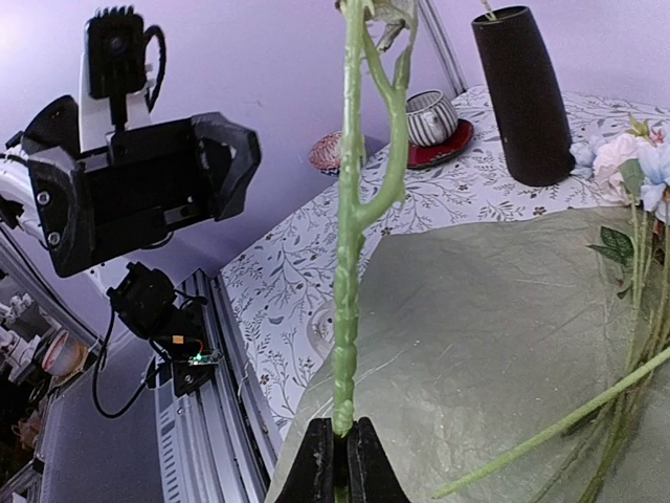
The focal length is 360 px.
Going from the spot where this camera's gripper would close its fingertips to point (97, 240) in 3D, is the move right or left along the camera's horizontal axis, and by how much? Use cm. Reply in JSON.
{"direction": "left", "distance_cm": 13.1}

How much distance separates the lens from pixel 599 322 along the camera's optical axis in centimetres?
24.1

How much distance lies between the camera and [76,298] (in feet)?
1.965

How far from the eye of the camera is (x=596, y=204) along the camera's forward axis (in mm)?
331

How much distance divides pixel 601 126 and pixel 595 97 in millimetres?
109

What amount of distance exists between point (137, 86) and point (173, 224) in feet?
0.291

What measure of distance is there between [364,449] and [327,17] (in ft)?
2.422

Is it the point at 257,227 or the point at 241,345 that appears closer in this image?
the point at 241,345

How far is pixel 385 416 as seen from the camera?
27.2 centimetres

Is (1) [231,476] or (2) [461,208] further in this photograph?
(2) [461,208]

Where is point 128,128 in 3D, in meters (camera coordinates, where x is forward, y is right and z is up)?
(0.185, -0.128, 0.075)

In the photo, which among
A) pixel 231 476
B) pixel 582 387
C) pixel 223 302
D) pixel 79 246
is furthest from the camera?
pixel 223 302

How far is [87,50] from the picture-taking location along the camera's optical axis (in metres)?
0.143

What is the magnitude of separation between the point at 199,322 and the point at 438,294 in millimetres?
377

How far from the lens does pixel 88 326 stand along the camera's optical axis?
0.627 meters

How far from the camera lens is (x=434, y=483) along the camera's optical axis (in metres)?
0.221

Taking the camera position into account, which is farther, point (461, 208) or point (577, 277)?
point (461, 208)

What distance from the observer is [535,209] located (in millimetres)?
377

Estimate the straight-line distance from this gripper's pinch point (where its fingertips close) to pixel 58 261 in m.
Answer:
0.156

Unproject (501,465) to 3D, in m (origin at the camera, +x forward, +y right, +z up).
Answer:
(0.207, 0.121, -0.158)

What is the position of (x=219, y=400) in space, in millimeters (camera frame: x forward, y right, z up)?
(397, -145, -187)

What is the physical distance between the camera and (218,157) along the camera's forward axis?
19.4cm

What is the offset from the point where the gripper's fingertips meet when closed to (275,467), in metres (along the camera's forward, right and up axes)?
(0.182, -0.056, -0.143)

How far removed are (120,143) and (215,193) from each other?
0.064 metres

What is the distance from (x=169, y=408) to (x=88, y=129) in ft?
1.302

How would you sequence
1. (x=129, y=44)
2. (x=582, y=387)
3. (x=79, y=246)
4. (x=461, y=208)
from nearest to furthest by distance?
(x=79, y=246), (x=129, y=44), (x=582, y=387), (x=461, y=208)

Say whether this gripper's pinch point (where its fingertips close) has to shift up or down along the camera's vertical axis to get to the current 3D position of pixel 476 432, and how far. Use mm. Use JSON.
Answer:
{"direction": "down", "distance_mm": 87}
